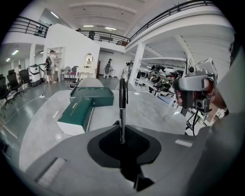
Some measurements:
3D dist the spot at pixel (97, 110) to the marker at pixel (123, 103): 0.26m
3D dist the spot at pixel (82, 62) to the spot at pixel (82, 68): 0.53m
3D dist the spot at pixel (115, 48) to the spot at pixel (71, 97): 5.28m
3D dist the spot at pixel (130, 44) to the spot at pixel (163, 52): 2.15m
the spot at pixel (130, 44) camera depth: 3.05m
the marker at pixel (123, 103) depth value: 0.10m
